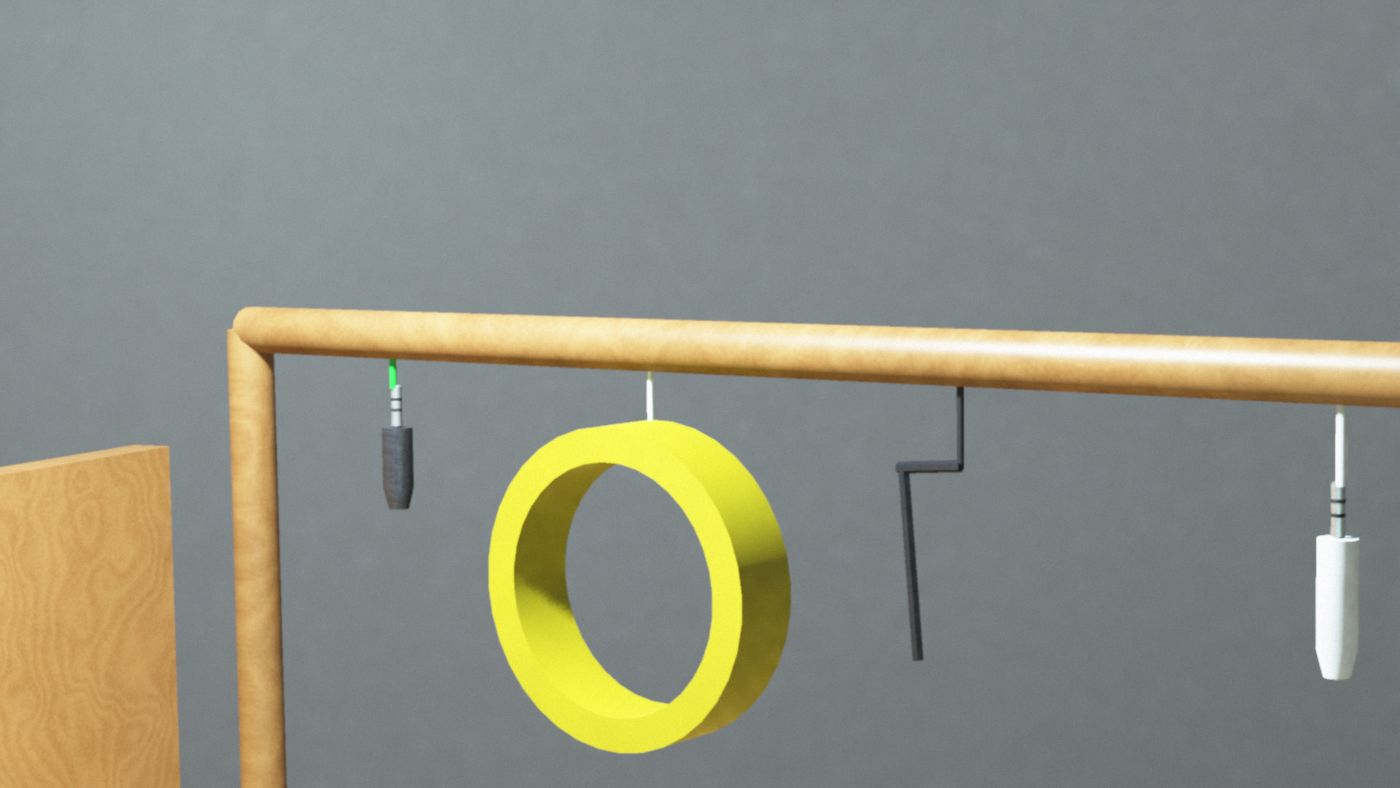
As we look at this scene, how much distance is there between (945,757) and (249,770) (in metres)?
3.106

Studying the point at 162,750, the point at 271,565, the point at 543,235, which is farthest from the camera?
the point at 543,235

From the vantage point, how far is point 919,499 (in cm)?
383.6

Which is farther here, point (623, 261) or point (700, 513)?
point (623, 261)

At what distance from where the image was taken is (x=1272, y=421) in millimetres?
3918

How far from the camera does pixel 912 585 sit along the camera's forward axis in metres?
0.678

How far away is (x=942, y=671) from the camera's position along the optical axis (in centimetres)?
386.5

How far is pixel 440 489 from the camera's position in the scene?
3716mm

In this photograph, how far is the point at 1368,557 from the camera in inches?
156.02

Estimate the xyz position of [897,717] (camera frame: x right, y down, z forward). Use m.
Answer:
(0.311, 0.510, 3.860)

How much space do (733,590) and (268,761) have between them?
0.238 m

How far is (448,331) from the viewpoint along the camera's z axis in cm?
77.5

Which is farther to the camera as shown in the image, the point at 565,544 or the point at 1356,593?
the point at 565,544

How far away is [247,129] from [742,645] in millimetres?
3047

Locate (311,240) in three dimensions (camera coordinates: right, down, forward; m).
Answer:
(-0.580, -0.229, 3.654)

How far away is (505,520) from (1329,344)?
263 millimetres

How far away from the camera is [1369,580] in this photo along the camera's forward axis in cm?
396.7

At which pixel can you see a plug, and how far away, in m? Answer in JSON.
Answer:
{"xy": [1337, 594], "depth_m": 0.597}
